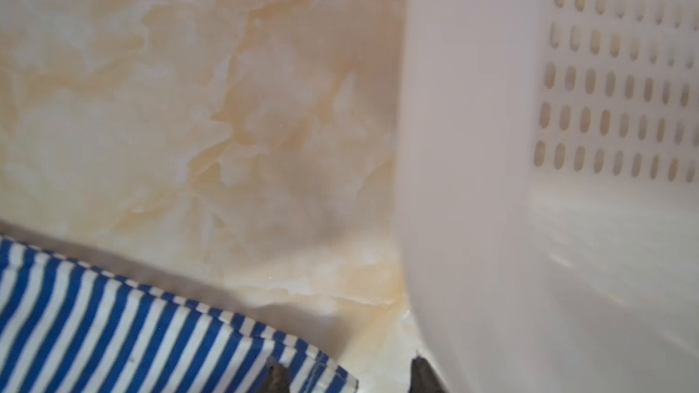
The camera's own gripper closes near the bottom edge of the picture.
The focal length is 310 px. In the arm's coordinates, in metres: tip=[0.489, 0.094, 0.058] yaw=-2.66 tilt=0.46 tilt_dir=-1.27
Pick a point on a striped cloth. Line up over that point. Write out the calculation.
Striped cloth: pixel (92, 379)
Spot straight below the gripper: (345, 327)
Gap right in the image ≈ -0.105 m
Gap up in the image ≈ -0.016 m
Image right, in the arm's axes = (cos(yaw), sin(yaw)) = (cos(-2.66), sin(-2.66)) = (-0.886, -0.463)
Image up, in the arm's axes = (-sin(yaw), cos(yaw)) = (0.463, -0.886)
Move = gap right * image right + gap up * image up = -0.105 * (-0.886, -0.463) + (-0.016) * (0.463, -0.886) = (0.086, 0.063) m
Target = tip + move = (0.489, 0.094) + (0.086, 0.063) = (0.575, 0.157) m
Length of the move = sqrt(0.086^2 + 0.063^2) = 0.107 m
Already lined up (within 0.02 m)? 0.107 >= 0.02, so no
